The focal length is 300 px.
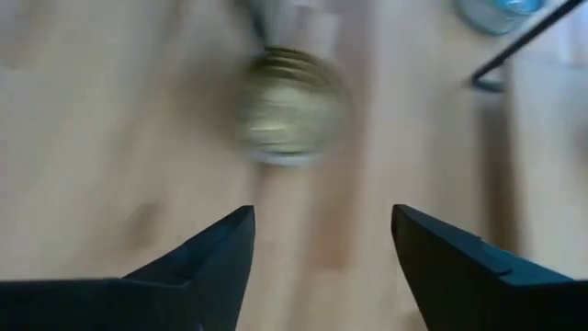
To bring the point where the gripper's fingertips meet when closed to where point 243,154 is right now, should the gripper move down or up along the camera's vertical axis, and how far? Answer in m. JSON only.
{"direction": "up", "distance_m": 0.027}

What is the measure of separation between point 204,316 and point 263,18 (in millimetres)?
261

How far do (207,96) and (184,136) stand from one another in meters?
0.04

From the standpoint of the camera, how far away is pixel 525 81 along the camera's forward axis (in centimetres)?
24.4

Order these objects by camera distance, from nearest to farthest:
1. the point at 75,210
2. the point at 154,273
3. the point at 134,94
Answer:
1. the point at 154,273
2. the point at 75,210
3. the point at 134,94

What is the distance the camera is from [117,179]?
20.8 centimetres

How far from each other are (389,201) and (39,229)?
9.74 inches

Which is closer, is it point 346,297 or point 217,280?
point 217,280

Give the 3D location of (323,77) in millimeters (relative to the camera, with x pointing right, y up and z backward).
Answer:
(19, 67, -225)

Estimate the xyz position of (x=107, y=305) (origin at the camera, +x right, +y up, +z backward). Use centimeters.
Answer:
(-2.3, -1.7, -3.6)

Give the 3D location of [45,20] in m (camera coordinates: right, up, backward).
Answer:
(-0.197, 0.113, -0.229)

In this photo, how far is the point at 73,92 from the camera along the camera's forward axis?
0.717ft

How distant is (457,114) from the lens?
0.28 m

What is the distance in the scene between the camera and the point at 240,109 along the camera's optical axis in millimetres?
239

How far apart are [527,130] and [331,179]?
15.9 cm

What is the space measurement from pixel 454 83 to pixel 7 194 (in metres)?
0.37

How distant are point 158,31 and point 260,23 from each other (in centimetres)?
8.6

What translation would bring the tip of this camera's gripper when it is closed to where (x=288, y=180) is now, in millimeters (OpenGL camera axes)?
(-19, 7, -122)

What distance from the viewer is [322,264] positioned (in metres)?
0.22

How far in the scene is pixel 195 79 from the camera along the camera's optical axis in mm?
239

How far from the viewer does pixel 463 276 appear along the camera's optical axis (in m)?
0.07

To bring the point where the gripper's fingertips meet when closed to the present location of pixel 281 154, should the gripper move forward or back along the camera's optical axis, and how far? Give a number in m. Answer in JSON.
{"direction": "forward", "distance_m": 0.120}

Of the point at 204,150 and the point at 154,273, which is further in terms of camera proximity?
the point at 204,150

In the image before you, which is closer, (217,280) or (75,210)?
(217,280)

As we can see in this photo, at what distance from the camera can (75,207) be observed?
0.20 meters

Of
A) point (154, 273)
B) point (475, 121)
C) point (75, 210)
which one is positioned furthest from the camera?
point (475, 121)

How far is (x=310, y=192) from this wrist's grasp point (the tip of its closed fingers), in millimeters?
123
